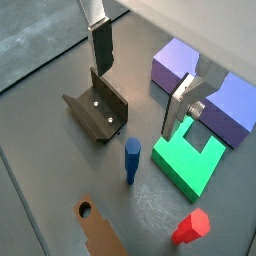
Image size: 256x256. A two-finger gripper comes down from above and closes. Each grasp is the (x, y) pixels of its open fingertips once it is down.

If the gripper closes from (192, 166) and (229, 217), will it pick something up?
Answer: No

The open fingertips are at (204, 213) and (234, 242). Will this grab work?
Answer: No

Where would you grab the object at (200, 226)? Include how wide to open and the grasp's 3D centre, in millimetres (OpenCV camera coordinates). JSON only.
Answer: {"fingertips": [[181, 206], [201, 252]], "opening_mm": 43, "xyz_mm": [84, 97, 199]}

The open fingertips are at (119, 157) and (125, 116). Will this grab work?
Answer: No

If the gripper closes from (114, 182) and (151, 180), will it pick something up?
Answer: No

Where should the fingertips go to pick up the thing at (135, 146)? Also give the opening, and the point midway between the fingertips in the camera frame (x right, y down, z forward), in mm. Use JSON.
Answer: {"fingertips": [[118, 156], [145, 160]], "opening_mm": 43, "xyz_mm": [11, 36, 241]}

